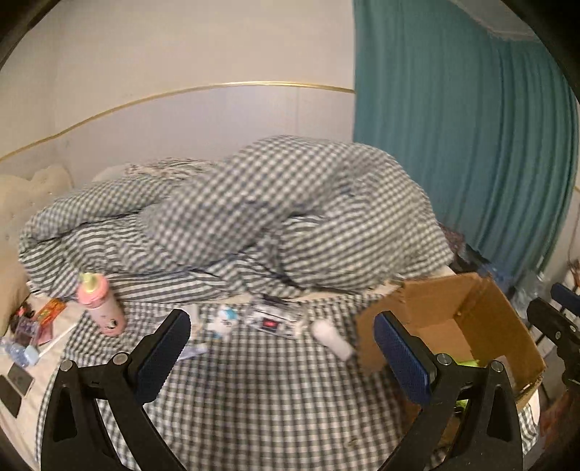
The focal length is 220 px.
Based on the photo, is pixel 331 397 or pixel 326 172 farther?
pixel 326 172

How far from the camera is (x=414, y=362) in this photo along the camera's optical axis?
65 mm

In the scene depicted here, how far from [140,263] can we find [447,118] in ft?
6.57

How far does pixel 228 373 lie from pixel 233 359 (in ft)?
0.10

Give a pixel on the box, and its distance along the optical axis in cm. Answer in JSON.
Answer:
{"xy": [453, 326], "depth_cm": 39.3}

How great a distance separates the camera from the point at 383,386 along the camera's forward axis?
0.31 meters

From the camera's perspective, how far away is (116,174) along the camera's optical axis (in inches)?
31.62

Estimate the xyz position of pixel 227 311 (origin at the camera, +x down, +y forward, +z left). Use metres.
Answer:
(0.130, 0.436, 0.112)

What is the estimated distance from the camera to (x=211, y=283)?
1.630 ft

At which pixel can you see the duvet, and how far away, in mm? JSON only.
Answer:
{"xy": [290, 203], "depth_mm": 423}

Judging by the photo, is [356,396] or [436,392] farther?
[356,396]

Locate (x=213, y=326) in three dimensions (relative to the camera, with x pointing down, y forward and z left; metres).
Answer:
(0.157, 0.412, 0.135)

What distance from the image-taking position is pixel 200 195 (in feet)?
1.28

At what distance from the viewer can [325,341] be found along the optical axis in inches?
15.68

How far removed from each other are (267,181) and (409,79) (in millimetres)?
1442

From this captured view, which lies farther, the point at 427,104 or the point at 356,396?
the point at 427,104

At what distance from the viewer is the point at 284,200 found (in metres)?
0.42

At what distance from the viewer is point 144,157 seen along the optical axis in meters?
1.09

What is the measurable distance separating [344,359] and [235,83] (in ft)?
4.22

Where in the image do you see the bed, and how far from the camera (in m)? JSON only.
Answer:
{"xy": [254, 399], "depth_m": 0.316}
